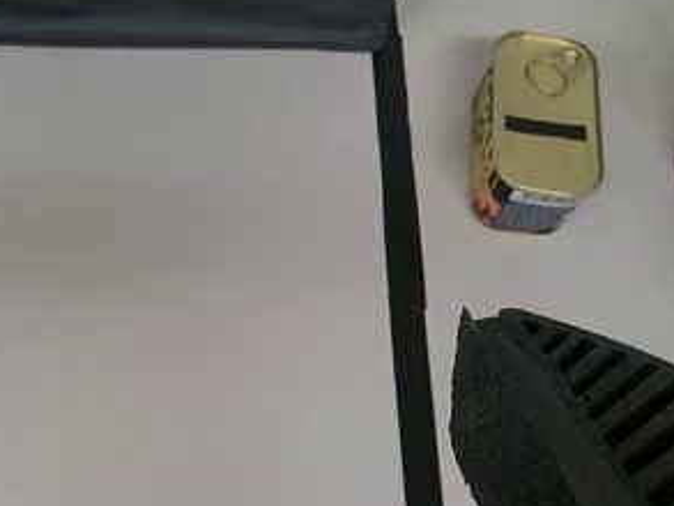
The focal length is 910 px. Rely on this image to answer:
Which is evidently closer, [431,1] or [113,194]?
[113,194]

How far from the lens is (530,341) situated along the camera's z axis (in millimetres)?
107

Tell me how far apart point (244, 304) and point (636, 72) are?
28.2 centimetres

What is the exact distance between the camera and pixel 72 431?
42.3 cm

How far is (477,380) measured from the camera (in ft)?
0.359

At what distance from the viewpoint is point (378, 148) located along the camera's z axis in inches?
20.53

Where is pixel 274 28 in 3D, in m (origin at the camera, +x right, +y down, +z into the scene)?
(-0.037, -0.131, 0.532)

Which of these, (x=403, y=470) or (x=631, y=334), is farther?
(x=631, y=334)

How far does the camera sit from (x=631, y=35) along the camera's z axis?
1.919ft

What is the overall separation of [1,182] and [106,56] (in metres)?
0.102

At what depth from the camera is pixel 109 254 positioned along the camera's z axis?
0.467m

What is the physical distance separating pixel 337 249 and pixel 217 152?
87mm

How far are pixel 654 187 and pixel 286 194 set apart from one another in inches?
8.17

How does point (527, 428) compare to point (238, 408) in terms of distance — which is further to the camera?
point (238, 408)

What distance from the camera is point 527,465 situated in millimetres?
94

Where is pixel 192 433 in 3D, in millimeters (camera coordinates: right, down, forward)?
(-70, 88, 432)

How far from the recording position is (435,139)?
52.9 centimetres

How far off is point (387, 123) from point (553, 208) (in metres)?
0.108

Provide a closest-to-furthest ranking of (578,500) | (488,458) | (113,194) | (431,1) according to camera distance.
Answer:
(578,500) → (488,458) → (113,194) → (431,1)

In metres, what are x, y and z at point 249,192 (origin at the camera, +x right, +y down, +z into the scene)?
(-0.049, -0.033, 0.496)

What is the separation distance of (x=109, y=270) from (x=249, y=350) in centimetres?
8.5

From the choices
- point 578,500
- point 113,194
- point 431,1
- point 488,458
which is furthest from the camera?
point 431,1

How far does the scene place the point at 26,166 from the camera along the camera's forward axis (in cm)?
48.3
